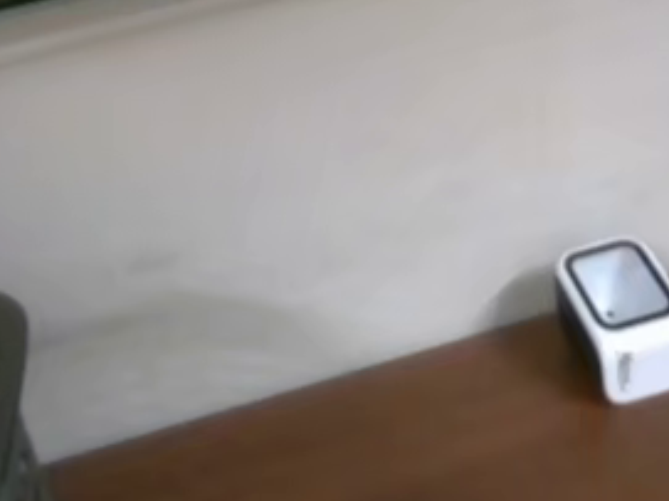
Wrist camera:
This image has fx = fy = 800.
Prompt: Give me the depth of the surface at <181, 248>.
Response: 26.6 inches.

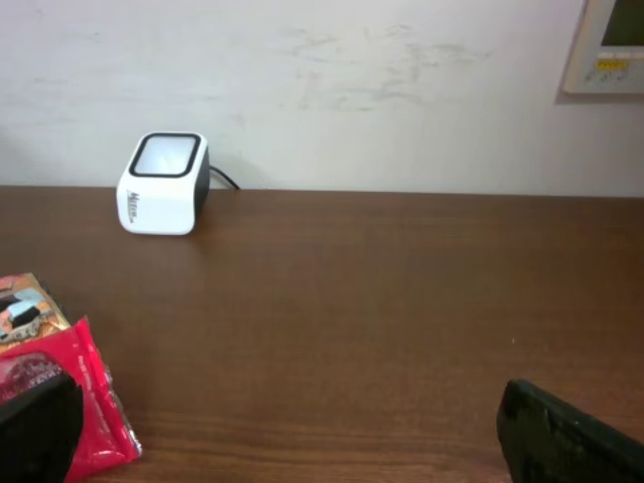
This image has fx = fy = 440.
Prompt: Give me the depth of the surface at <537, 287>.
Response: 17.4 inches.

